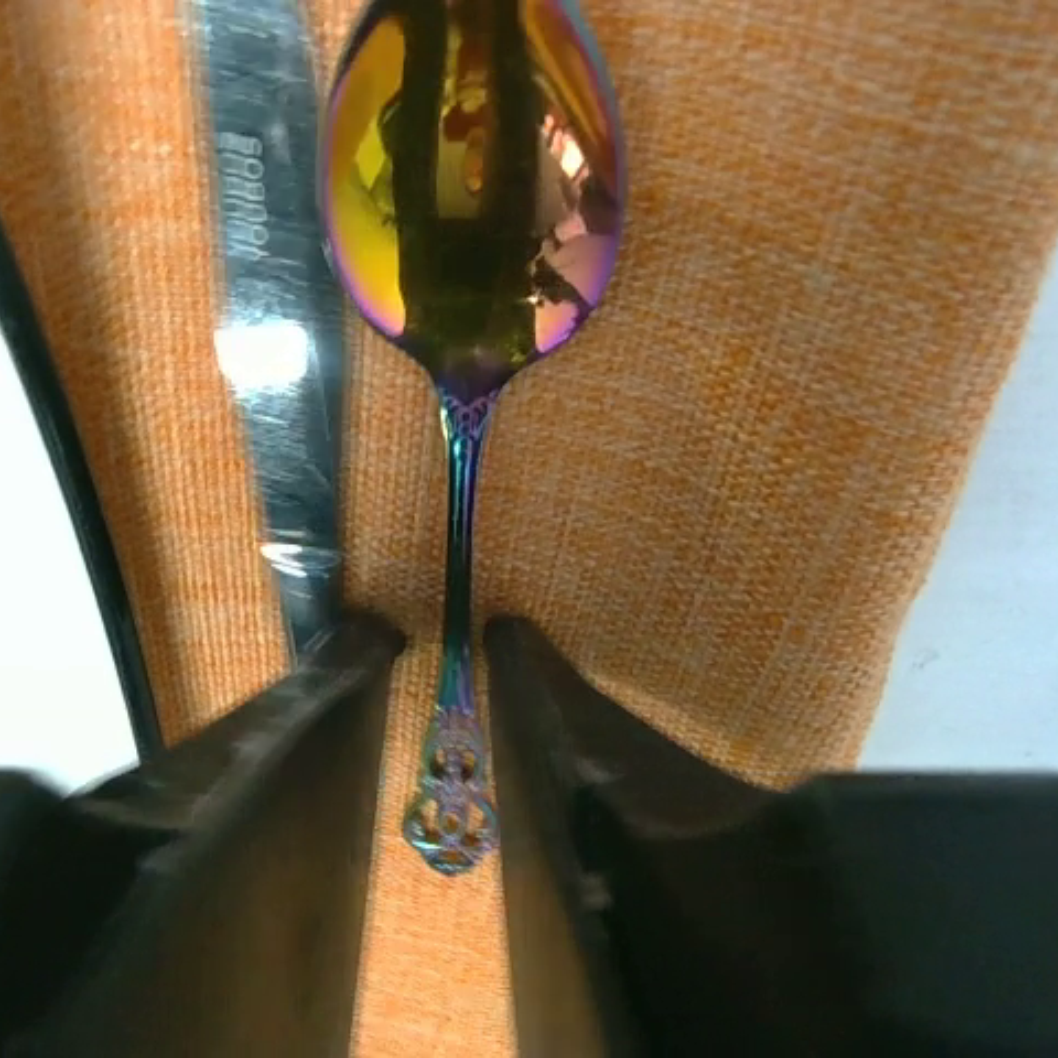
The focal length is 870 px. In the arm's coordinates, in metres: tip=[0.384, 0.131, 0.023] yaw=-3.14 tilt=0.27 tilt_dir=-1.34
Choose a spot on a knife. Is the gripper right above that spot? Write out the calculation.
Knife: pixel (272, 331)
Going straight down, the gripper lands at: (435, 630)
Offset right in the image ≈ -0.022 m
Offset up in the image ≈ 0.055 m
Image right, in the arm's axes = (cos(yaw), sin(yaw)) = (cos(-3.14), sin(-3.14)) = (-1.000, -0.002)
Image up, in the arm's axes = (-sin(yaw), cos(yaw)) = (0.002, -1.000)
Move = offset right * image right + offset up * image up = -0.022 * (-1.000, -0.002) + 0.055 * (0.002, -1.000) = (0.022, -0.055) m
Goal = tip + move = (0.384, 0.131) + (0.022, -0.055) = (0.406, 0.076) m
Distance to move = sqrt(0.022^2 + (-0.055)^2) = 0.059 m
Lined up (within 0.02 m)? 0.059 >= 0.02, so no
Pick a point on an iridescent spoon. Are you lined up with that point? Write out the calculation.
Iridescent spoon: pixel (470, 199)
Going straight down, the gripper lands at: (435, 630)
Offset right in the image ≈ 0.005 m
Offset up in the image ≈ 0.077 m
Image right, in the arm's axes = (cos(yaw), sin(yaw)) = (cos(-3.14), sin(-3.14)) = (-1.000, -0.002)
Image up, in the arm's axes = (-sin(yaw), cos(yaw)) = (0.002, -1.000)
Move = offset right * image right + offset up * image up = 0.005 * (-1.000, -0.002) + 0.077 * (0.002, -1.000) = (-0.005, -0.077) m
Goal = tip + move = (0.384, 0.131) + (-0.005, -0.077) = (0.379, 0.054) m
Distance to move = sqrt((-0.005)^2 + (-0.077)^2) = 0.077 m
Lined up (within 0.02 m)? 0.077 >= 0.02, so no
